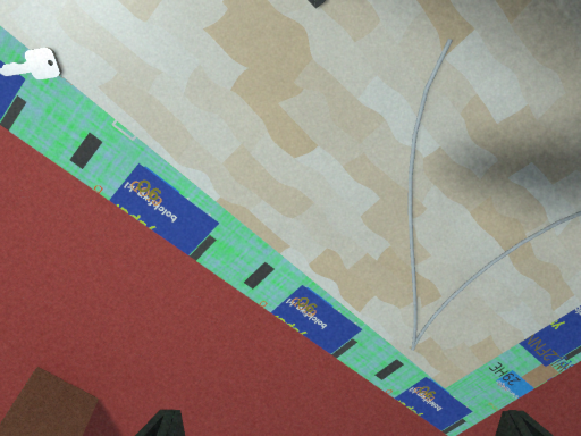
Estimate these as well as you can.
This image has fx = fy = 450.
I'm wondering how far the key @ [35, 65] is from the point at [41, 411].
157.9cm
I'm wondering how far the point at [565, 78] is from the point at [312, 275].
24.7cm
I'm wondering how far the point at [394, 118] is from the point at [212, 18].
14.7cm
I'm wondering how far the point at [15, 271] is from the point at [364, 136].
144.8cm
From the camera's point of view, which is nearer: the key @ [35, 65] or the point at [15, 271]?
the key @ [35, 65]
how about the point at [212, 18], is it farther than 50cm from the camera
nope
